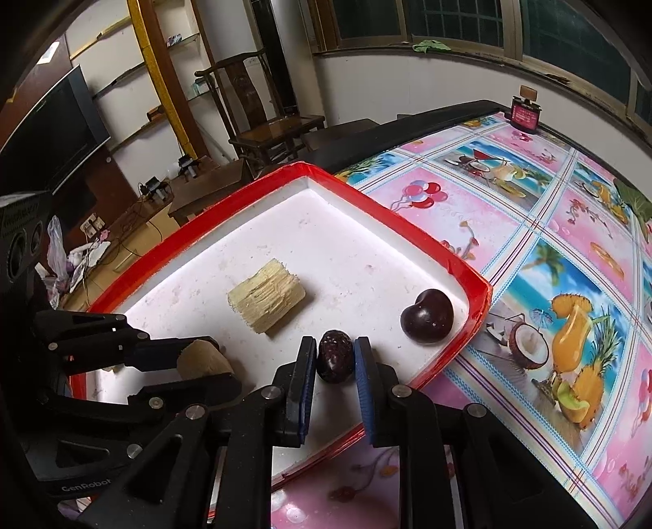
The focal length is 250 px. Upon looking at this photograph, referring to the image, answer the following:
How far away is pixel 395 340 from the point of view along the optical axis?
13.4cm

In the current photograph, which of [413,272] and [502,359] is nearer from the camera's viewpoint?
[502,359]

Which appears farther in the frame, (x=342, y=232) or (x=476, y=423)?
(x=342, y=232)

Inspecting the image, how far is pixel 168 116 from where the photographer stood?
1.162 metres

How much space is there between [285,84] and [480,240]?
5.603ft

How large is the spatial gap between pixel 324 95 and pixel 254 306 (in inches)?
80.72

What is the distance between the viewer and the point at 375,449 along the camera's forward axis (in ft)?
0.343

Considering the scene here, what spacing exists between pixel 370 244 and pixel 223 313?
116 mm

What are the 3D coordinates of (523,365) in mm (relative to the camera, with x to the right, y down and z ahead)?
(113, 51, 111)

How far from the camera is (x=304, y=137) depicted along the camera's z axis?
1.056 m

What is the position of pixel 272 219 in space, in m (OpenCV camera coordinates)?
(-0.054, -0.054, 0.217)

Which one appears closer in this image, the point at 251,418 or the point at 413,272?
the point at 251,418

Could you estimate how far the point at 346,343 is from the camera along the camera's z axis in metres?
0.118

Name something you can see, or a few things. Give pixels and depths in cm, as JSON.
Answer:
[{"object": "date", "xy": [335, 361], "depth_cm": 11.2}]

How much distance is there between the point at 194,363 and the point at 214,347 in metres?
0.016

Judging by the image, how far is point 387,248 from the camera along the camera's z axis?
17.3cm

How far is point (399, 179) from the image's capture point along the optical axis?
230 mm

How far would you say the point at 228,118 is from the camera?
123.2cm
